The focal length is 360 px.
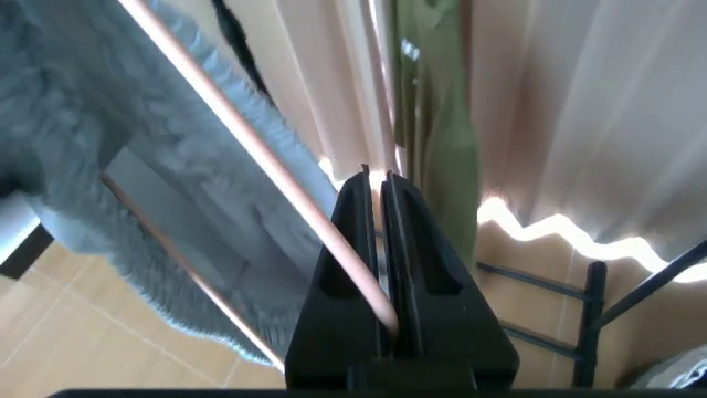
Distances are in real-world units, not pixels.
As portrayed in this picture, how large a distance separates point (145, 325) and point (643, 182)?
1.513 m

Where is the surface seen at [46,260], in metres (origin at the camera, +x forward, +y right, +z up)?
(1.502, -1.236, -0.256)

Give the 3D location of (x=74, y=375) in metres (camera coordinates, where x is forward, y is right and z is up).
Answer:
(1.234, -0.922, -0.600)

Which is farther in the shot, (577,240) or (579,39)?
(577,240)

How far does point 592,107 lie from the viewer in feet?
2.229

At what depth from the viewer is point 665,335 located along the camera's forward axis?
2.892 feet

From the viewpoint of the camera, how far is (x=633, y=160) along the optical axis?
29.69 inches

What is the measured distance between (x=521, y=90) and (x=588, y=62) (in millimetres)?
118

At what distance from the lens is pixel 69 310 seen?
136.7 cm

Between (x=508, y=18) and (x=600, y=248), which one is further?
(x=600, y=248)

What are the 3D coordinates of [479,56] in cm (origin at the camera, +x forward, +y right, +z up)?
(66.4, 24.2, 25.8)

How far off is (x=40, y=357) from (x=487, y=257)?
156.8cm

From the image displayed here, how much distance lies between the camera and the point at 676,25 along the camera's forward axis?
0.515 metres

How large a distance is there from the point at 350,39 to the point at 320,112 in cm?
26.5

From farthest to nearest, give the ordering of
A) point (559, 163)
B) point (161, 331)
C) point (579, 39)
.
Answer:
point (161, 331) → point (559, 163) → point (579, 39)

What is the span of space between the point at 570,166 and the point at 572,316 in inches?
16.10

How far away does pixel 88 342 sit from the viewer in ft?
4.218

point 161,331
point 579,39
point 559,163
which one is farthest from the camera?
point 161,331

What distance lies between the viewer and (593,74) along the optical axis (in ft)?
2.038

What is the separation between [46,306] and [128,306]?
367 mm

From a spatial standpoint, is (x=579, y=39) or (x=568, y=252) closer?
(x=579, y=39)

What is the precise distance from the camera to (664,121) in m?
0.649

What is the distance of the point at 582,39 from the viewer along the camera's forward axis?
0.573 m
